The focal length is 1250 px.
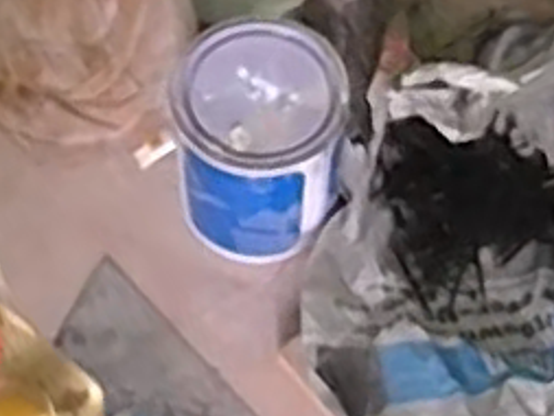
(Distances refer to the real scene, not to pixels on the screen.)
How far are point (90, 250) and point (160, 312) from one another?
0.065 metres

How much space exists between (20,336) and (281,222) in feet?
0.850

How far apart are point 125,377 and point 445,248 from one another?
213mm

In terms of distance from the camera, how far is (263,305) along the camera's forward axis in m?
0.783

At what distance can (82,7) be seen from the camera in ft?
2.726

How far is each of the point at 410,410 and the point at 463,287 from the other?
0.108 meters

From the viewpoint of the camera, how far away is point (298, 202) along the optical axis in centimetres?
74.5

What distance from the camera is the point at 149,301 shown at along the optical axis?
31.16 inches

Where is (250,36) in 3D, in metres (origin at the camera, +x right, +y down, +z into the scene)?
(-0.015, -0.100, 0.739)

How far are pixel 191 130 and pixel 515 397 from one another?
24.0cm

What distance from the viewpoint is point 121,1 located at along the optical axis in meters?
0.827

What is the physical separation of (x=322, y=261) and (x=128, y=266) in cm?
12.7

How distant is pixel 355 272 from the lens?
2.545ft

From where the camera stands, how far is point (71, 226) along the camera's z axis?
0.818 metres

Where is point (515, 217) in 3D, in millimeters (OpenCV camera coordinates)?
(153, 7, 809)

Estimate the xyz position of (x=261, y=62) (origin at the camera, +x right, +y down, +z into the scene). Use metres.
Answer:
(-0.009, -0.083, 0.727)

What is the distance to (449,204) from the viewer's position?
0.798 meters

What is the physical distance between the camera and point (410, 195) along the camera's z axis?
80.8 centimetres
